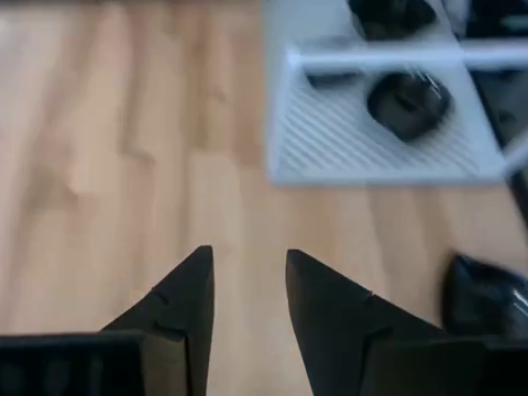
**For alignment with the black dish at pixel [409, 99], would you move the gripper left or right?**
Right

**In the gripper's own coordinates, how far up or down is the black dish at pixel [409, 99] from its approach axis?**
Up: 29 mm

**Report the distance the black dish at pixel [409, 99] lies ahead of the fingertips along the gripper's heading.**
Around 283 mm

